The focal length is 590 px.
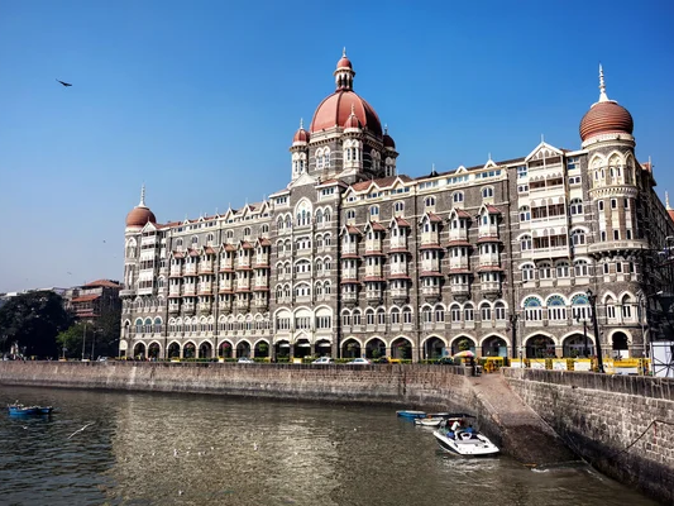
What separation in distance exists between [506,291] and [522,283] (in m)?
2.21

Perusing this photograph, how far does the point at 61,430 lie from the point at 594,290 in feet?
178

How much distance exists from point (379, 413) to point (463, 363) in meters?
9.33

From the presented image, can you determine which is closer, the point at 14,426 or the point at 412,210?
the point at 14,426

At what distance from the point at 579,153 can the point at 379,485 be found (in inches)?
1956

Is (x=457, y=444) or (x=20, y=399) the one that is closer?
(x=457, y=444)

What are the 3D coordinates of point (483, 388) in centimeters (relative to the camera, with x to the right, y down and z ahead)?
(1145, 1061, 4572)

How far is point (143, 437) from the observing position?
147 ft

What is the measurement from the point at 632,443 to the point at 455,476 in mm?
9130

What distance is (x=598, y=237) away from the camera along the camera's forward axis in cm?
6384

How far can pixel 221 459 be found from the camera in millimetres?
36414

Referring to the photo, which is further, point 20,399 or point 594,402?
point 20,399

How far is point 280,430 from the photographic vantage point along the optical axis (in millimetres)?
46931

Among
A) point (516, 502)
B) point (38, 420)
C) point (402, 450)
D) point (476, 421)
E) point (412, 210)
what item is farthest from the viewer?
point (412, 210)

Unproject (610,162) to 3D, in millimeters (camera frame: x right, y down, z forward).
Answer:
(29642, -9804, 63494)

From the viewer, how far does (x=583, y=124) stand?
66161 mm

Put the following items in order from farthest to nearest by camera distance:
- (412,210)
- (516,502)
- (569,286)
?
(412,210), (569,286), (516,502)

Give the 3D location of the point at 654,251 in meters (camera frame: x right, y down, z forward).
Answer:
(34.36, -0.20, 63.31)

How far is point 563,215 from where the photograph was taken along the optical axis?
66.5m

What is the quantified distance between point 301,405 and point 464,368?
766 inches

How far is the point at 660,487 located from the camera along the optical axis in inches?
987

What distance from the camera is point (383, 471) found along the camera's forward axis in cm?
3339

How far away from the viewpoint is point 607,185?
208 ft
